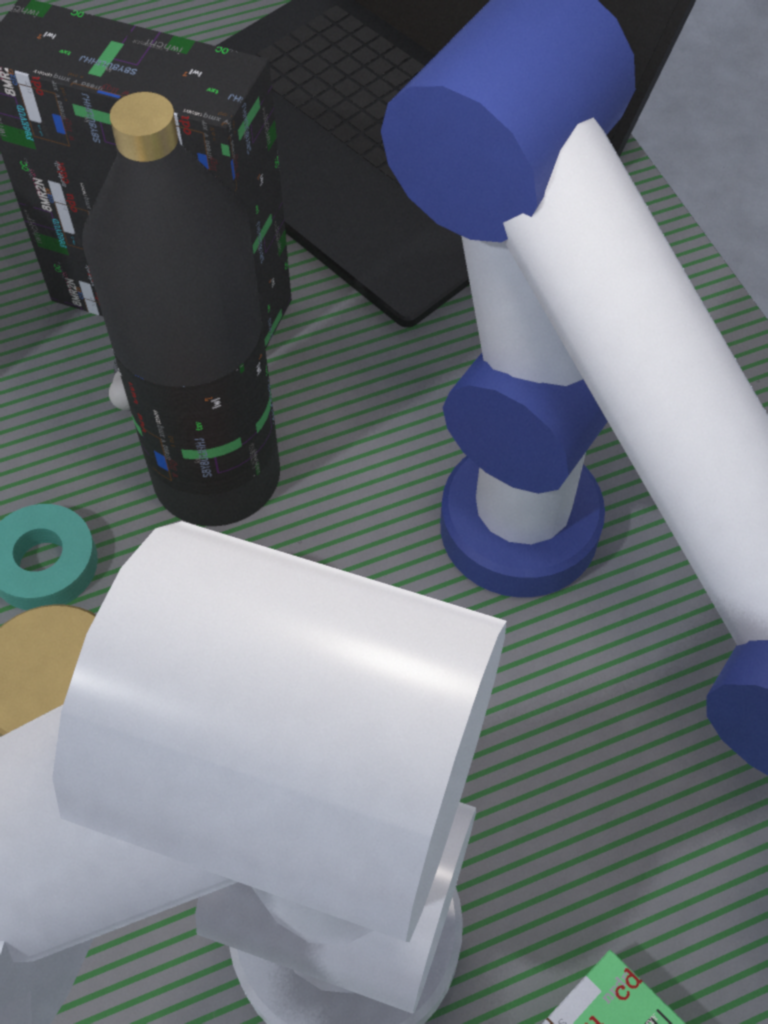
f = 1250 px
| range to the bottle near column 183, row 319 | 25.8 in |
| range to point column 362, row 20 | 42.7 in |
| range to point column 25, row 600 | 31.1 in |
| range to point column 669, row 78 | 81.1 in |
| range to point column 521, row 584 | 31.1 in |
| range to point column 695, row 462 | 21.0 in |
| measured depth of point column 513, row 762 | 29.6 in |
